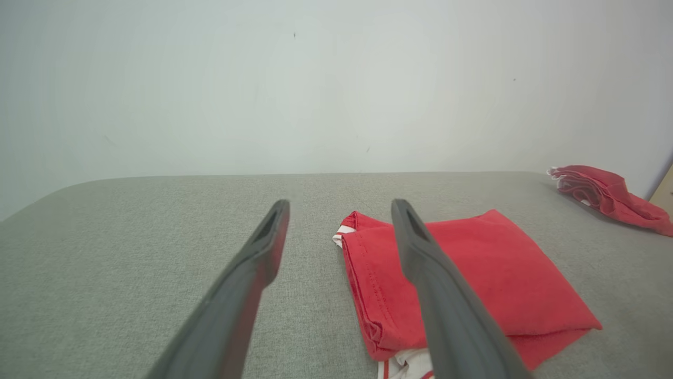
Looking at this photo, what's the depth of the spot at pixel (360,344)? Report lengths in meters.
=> 0.200
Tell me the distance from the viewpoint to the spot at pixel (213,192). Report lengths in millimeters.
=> 395
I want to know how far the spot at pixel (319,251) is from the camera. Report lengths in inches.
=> 11.1
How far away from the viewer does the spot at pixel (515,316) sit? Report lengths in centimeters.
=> 19.8
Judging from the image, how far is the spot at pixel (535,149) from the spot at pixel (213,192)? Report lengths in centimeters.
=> 89.0
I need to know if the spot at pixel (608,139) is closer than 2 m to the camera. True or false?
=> True
